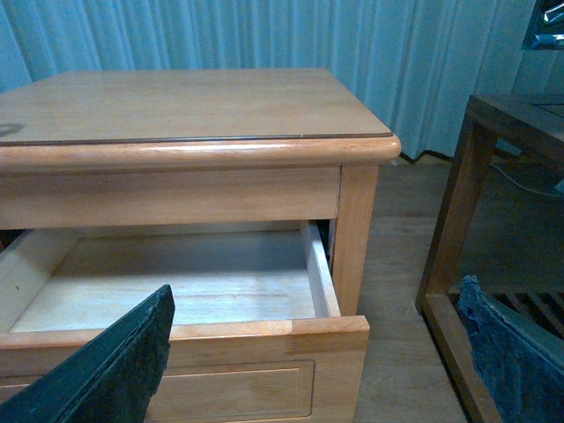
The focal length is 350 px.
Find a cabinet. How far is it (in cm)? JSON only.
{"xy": [352, 229], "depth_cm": 37.7}
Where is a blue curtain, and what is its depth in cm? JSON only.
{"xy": [265, 36], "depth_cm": 128.5}
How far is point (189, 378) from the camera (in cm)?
26.6
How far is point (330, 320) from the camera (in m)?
0.260
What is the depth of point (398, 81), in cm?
146.2
